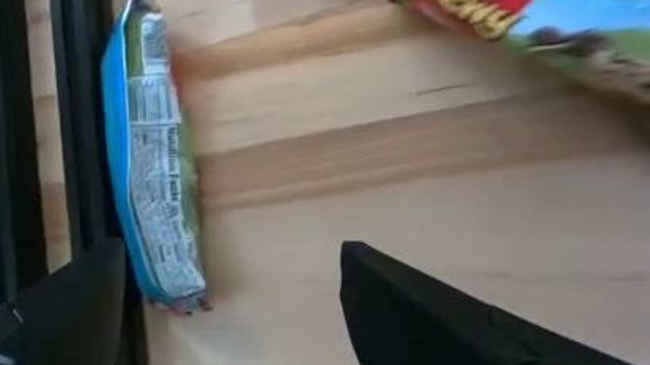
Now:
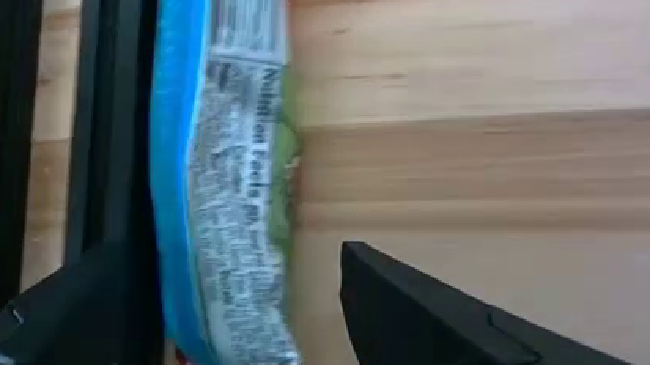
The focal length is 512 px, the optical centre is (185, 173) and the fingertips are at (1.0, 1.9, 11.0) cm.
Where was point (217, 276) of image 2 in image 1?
[156, 249]
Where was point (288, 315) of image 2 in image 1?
[200, 264]
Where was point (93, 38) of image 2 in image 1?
[68, 118]
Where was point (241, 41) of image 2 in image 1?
[151, 116]
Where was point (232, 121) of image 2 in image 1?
[154, 160]
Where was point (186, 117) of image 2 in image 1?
[125, 164]
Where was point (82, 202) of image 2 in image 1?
[77, 220]
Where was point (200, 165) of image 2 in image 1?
[139, 189]
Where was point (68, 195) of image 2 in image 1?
[68, 217]
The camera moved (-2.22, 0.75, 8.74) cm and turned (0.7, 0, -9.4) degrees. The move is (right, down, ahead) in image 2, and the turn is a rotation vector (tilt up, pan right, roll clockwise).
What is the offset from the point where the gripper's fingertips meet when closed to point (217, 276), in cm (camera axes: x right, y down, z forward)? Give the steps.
Same point in image 1: (156, 249)
Lens distortion: small
Without the rotation = (156, 249) rotated by (-0.7, 0, 9.4) degrees = (143, 250)
Disparity in x = 143 - 217 = -74 px
Pixels from centre = 143 - 185 = -42 px
Depth = (focal length × move right - pixels from centre × move ahead) / disparity = (512 × (-2.22) - (-42) × 8.74) / (-74) = (-1136.64 - (-367.08)) / (-74) = -769.56 / (-74) = 10.4 cm
Right of the camera = (x - centre x) × depth / focal length = (217 - 185) × 10.4 / 512 = 0.7 cm
Down from the camera = (y - centre y) × depth / focal length = (276 - 173) × 10.4 / 512 = 2.1 cm
Offset = (right, down, depth) - fingertips = (0.7, 2.1, 10.4) - (1.0, 1.9, 11.0) = (-0.3, 0.2, -0.6) cm
Between the fingers? yes
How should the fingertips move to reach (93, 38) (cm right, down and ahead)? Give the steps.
Same point in image 1: (68, 118)
Lens distortion: small
Without the rotation = (68, 118) rotated by (-0.7, 0, 9.4) degrees = (78, 106)
Disparity in y = 106 - 38 = 68 px
Pixels from centre = 106 - 173 = -67 px
Depth = (focal length × move down - pixels from centre × move ahead) / disparity = (512 × 0.75 - (-67) × 8.74) / 68 = (384 - (-585.58)) / 68 = 969.58 / 68 = 14.3 cm
Right of the camera = (x - centre x) × depth / focal length = (93 - 185) × 14.3 / 512 = -2.6 cm
Down from the camera = (y - centre y) × depth / focal length = (38 - 173) × 14.3 / 512 = -3.8 cm
Offset = (right, down, depth) - fingertips = (-2.6, -3.8, 14.3) - (1.0, 1.9, 11.0) = (-3.6, -5.7, 3.3) cm
Between the fingers? no
